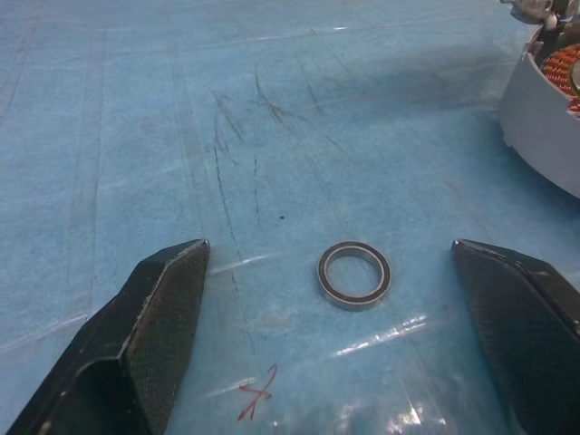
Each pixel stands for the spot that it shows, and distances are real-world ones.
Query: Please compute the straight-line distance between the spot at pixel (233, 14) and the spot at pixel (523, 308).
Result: approximately 228mm
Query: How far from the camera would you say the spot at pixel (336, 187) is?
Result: approximately 125mm
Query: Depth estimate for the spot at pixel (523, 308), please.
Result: approximately 71mm
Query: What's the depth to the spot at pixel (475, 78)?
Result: approximately 171mm
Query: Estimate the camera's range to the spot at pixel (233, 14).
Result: approximately 223mm
